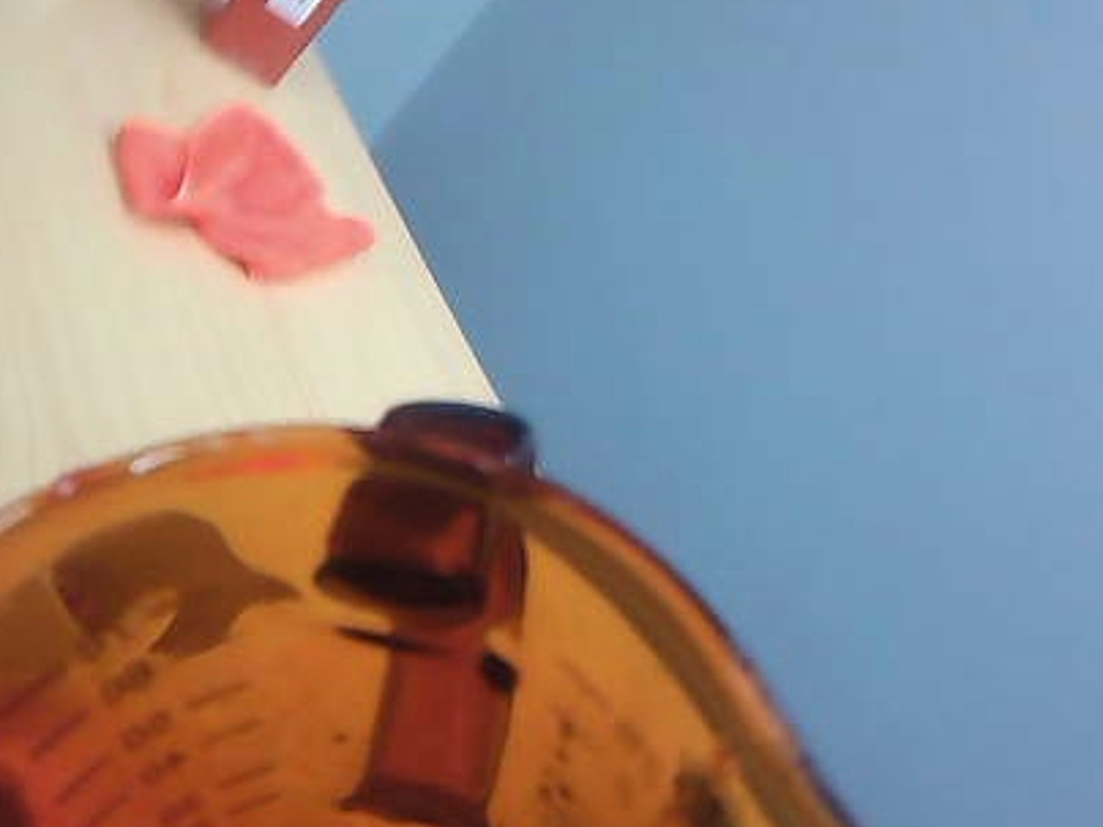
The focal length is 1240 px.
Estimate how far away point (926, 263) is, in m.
1.725
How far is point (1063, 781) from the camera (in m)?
1.489
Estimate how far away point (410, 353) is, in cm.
80.0
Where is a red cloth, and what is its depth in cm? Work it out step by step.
Position in the image: (230, 178)
Edges: (127, 124), (357, 250)
Size in pixels = sqrt((357 - 127)**2 + (250 - 124)**2) = 262 px
Real size ~ 16.5 cm
Depth = focal length * real size / size in pixels = 1240 * 16.5 / 262 = 78.1 cm
